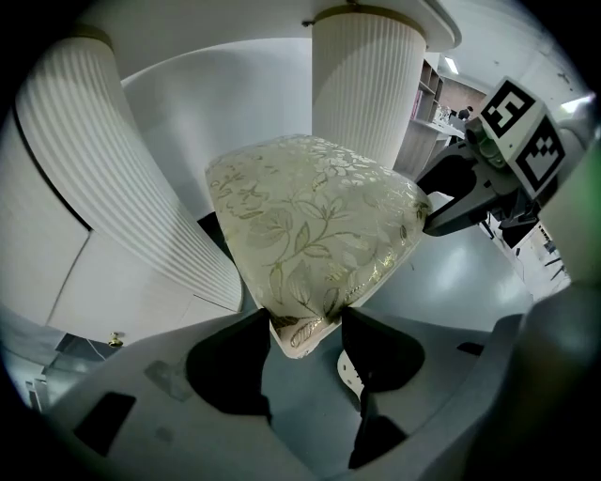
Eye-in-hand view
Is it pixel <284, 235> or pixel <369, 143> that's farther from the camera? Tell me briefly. Comparing pixel <369, 143> and pixel <284, 235>, the more distant object is pixel <369, 143>.
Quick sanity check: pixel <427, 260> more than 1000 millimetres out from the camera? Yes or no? No
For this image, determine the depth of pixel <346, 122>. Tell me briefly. The z-distance from the camera to pixel <346, 122> is 267 millimetres.
